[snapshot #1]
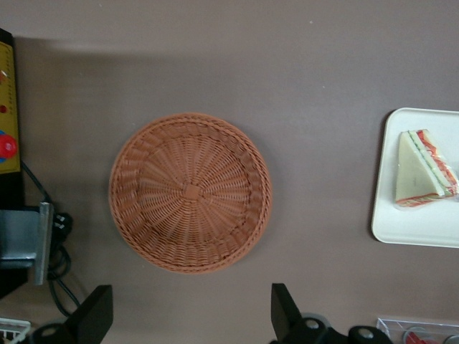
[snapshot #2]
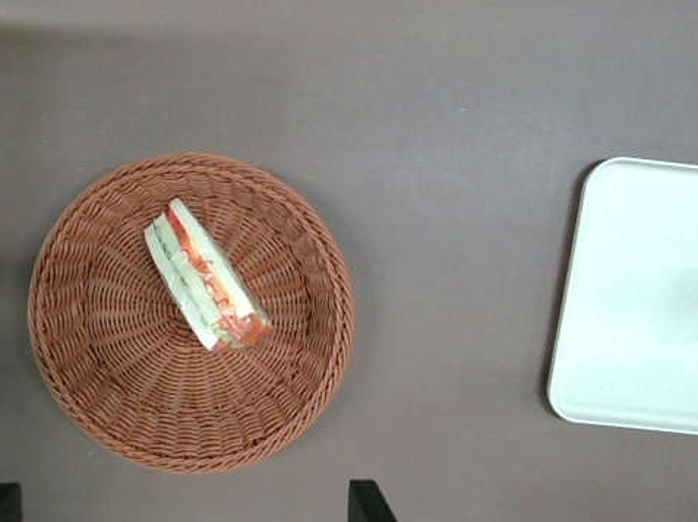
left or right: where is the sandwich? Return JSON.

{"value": "left"}

